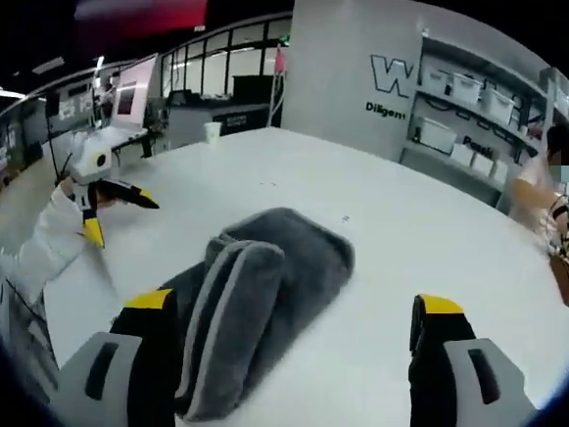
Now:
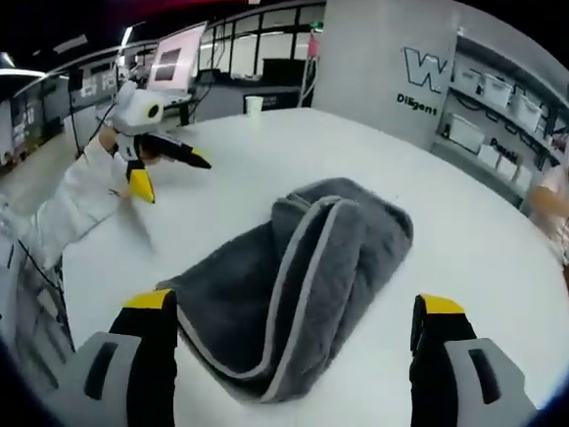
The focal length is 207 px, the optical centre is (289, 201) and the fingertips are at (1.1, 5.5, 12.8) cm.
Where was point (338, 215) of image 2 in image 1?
[246, 260]
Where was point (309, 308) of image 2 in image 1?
[217, 345]
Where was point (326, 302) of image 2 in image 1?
[234, 340]
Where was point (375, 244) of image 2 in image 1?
[302, 279]
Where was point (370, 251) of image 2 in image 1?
[295, 287]
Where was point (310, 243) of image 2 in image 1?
[220, 287]
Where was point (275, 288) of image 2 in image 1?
[191, 326]
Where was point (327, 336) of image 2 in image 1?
[237, 369]
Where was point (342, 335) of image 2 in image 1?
[260, 367]
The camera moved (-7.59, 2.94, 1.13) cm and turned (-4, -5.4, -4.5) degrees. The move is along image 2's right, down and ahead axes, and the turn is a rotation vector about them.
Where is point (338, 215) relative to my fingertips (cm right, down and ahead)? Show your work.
Same point in image 1: (246, 260)
Lens distortion: small
Corrected for the turn = (246, 260) rotated by (4, 5.4, 4.5) degrees = (263, 241)
Parallax in x = 263 − 338 = -75 px
Pixels from centre = 263 − 289 = -26 px
Depth = (focal length × move right − pixels from centre × move ahead) / parallax = (207 × (-7.59) − (-26) × 1.13) / (-75) = (-1571.13 − (-29.38)) / (-75) = -1541.75 / (-75) = 20.6 cm
Right of the camera = (x − centre x) × depth / focal length = (338 − 289) × 20.6 / 207 = 4.9 cm
Down from the camera = (y − centre y) × depth / focal length = (215 − 201) × 20.6 / 207 = 1.4 cm
From the fingertips = (right, down, depth) − fingertips = (4.9, 1.4, 20.6) − (1.1, 5.5, 12.8) = (3.8, -4.1, 7.8) cm
Is that point where the fingertips would close? no
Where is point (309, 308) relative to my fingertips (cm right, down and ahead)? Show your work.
Same point in image 1: (217, 345)
Lens distortion: too large to triangulate
Depth by eye ≈ 14.8 cm
Right of the camera ≈ 1.6 cm
Down from the camera ≈ 8.4 cm
From the fingertips = (right, down, depth) − fingertips = (1.6, 8.4, 14.8) − (1.1, 5.5, 12.8) = (0.5, 2.9, 2.0) cm
Is that point where the fingertips would close? no
